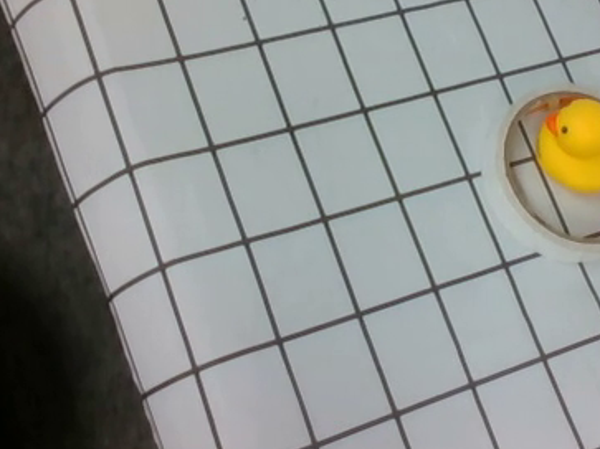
**Which is closest to the camera between point (470, 10) and point (101, 324)?**
Point (470, 10)

**Tell me how far into the scene point (263, 301) sits, measured from the camera.**
447 mm

**camera to point (328, 439) distance pls**
437 mm

**Does the gap between the lens and point (45, 357) exceed 2300 mm? Reply YES or NO.**
NO

**i need the depth for point (91, 70)**
466 mm

**Quick check: how far is point (328, 439) from point (45, 357)?**
798 mm

**In three-dimensional space, how far apart are point (101, 324) and point (470, 10)?**
782 mm

**Between point (91, 70) and point (217, 347), what's the distance?**
141 mm

